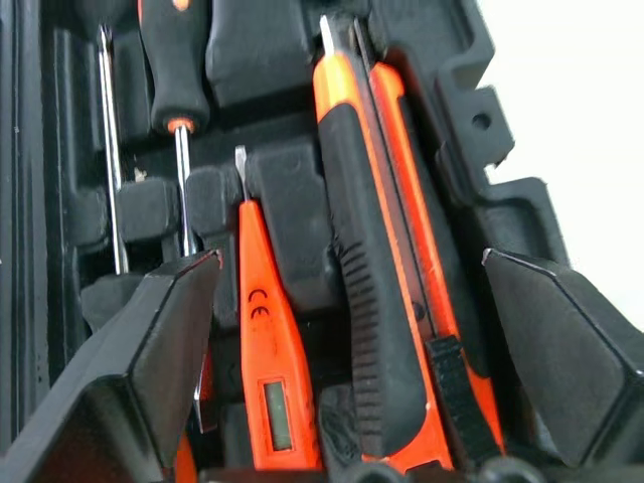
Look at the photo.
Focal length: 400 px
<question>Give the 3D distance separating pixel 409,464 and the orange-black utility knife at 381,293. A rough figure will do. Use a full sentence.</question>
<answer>A string stretched from pixel 409,464 to the orange-black utility knife at 381,293 would measure 40mm.</answer>
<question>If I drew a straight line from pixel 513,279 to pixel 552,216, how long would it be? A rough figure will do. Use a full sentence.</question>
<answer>The Euclidean distance from pixel 513,279 to pixel 552,216 measures 24mm.</answer>
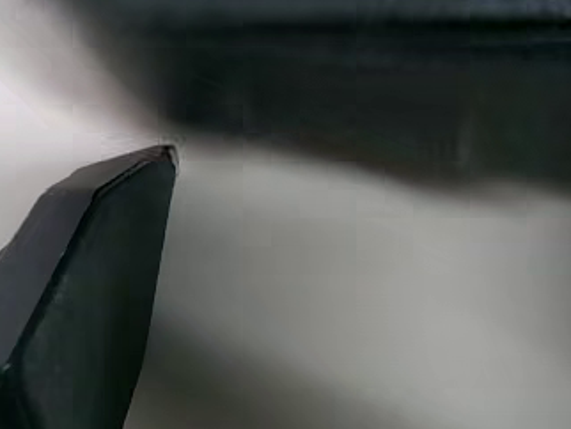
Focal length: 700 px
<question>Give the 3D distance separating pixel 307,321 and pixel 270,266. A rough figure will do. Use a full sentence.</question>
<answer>A string stretched from pixel 307,321 to pixel 270,266 would measure 9mm.</answer>
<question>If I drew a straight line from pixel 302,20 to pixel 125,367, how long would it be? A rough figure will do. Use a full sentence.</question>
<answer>The Euclidean distance from pixel 302,20 to pixel 125,367 measures 44mm.</answer>
